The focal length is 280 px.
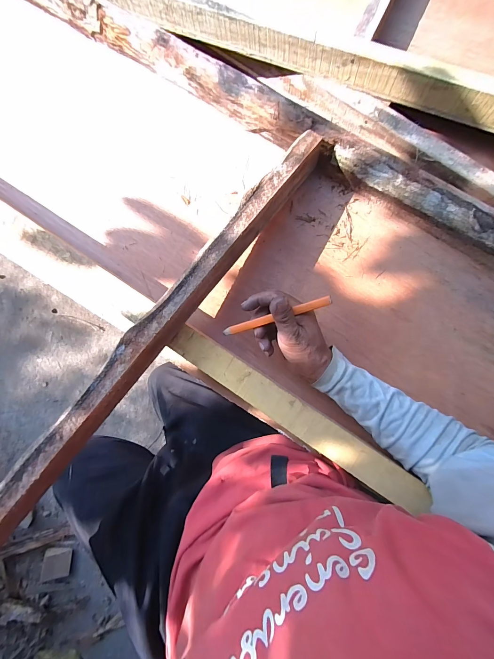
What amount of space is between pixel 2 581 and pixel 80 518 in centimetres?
46.0

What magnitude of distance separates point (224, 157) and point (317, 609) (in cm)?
59.1

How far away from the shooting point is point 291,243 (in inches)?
18.27

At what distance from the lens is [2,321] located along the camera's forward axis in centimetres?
78.3

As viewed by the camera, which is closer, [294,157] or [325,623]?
[325,623]

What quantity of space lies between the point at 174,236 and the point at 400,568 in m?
0.484

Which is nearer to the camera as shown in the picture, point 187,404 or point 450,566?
point 450,566

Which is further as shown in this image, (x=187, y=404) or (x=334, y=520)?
(x=187, y=404)

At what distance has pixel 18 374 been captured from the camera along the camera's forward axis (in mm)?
780

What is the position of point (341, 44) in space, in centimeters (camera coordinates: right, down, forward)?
(18.2, -54.6, 54.3)

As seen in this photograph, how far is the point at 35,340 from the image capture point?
0.781 metres

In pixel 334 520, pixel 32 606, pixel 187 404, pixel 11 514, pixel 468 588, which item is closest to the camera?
pixel 468 588

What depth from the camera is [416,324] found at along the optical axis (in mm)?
440

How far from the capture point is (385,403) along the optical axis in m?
0.354

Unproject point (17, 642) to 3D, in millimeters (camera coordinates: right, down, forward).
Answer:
(-534, 730, 659)

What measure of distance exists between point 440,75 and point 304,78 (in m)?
0.263

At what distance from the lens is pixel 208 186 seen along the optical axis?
484mm

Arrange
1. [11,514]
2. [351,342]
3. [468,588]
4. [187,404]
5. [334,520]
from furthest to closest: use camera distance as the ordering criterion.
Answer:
1. [187,404]
2. [351,342]
3. [11,514]
4. [334,520]
5. [468,588]

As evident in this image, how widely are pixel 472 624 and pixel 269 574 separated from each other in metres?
0.142

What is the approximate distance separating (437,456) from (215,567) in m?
0.287

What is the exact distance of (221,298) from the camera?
46.6cm

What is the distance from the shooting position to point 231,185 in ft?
1.564

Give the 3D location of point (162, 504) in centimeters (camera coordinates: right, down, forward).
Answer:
(-12.8, 26.6, 42.9)
